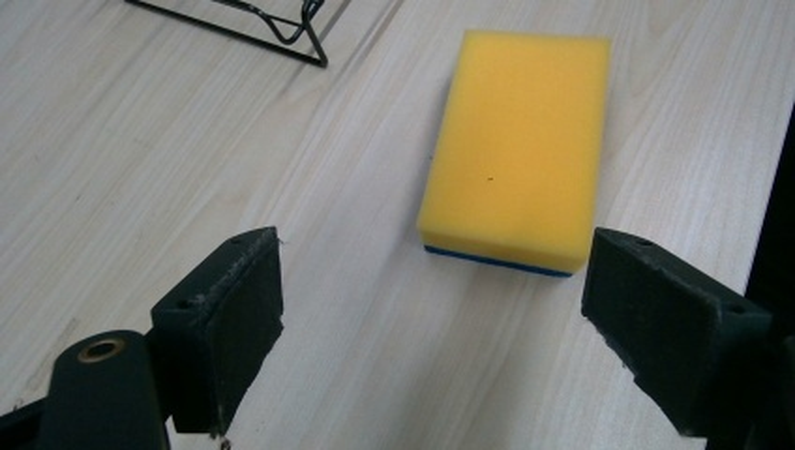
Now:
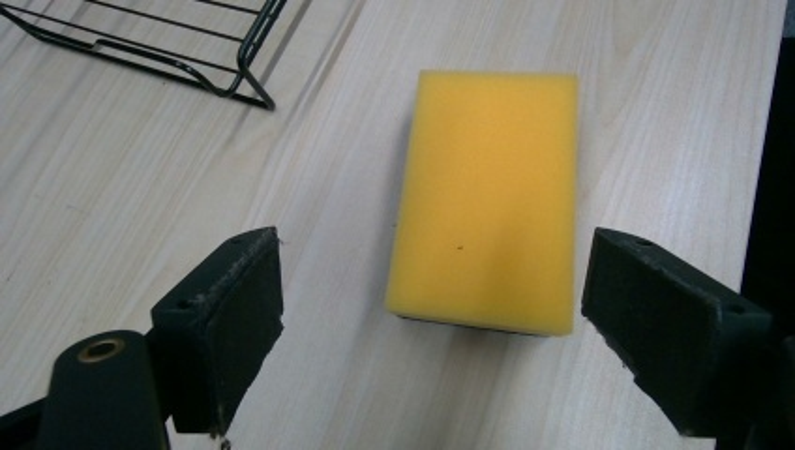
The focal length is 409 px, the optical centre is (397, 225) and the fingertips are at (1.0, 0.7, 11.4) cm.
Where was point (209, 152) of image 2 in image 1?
[264, 100]
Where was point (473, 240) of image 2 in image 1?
[502, 174]
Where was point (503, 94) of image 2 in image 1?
[540, 52]
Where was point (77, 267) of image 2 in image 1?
[138, 191]
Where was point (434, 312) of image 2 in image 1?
[461, 231]
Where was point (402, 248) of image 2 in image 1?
[436, 176]
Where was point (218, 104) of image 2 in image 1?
[276, 59]
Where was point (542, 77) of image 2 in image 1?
[577, 40]
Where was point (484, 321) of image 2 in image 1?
[508, 244]
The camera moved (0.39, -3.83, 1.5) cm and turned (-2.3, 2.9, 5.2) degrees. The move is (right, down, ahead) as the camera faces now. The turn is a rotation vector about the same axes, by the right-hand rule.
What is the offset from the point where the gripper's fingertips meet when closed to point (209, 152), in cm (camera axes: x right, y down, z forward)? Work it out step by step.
Match in image 1: (264, 100)
Lens distortion: small
With the camera's turn undone = (264, 100) rotated by (2.3, -2.9, -5.2) degrees = (227, 93)
Shift in y = 93 − 152 = -59 px
Pixels from centre = 93 − 225 = -132 px
Depth = (focal length × move down − pixels from centre × move ahead) / shift = (409 × (-3.83) − (-132) × 1.5) / (-59) = (-1566.47 − (-198)) / (-59) = -1368.47 / (-59) = 23.2 cm
Right of the camera = (x − centre x) × depth / focal length = (209 − 397) × 23.2 / 409 = -10.7 cm
Down from the camera = (y − centre y) × depth / focal length = (152 − 225) × 23.2 / 409 = -4.1 cm
From the fingertips = (right, down, depth) − fingertips = (-10.7, -4.1, 23.2) − (1.0, 0.7, 11.4) = (-11.7, -4.8, 11.8) cm
Between the fingers? no
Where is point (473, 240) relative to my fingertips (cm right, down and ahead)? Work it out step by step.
Match in image 1: (502, 174)
Lens distortion: small
With the camera's turn undone = (502, 174) rotated by (2.3, -2.9, -5.2) degrees = (475, 150)
Shift in y = 150 − 240 = -90 px
Pixels from centre = 150 − 225 = -75 px
Depth = (focal length × move down − pixels from centre × move ahead) / shift = (409 × (-3.83) − (-75) × 1.5) / (-90) = (-1566.47 − (-112.5)) / (-90) = -1453.97 / (-90) = 16.2 cm
Right of the camera = (x − centre x) × depth / focal length = (473 − 397) × 16.2 / 409 = 3.0 cm
Down from the camera = (y − centre y) × depth / focal length = (240 − 225) × 16.2 / 409 = 0.6 cm
From the fingertips = (right, down, depth) − fingertips = (3.0, 0.6, 16.2) − (1.0, 0.7, 11.4) = (2.0, -0.1, 4.8) cm
Between the fingers? no
